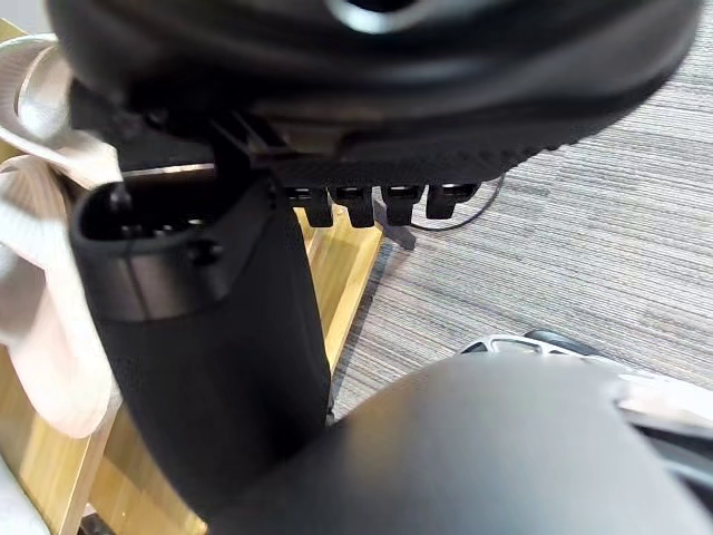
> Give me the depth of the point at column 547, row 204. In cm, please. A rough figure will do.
53 cm.
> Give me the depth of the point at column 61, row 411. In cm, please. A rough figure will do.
20 cm.
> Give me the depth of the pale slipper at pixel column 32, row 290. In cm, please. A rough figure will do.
22 cm.
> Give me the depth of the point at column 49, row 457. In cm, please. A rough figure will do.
24 cm.
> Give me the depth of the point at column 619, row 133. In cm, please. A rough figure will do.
50 cm.
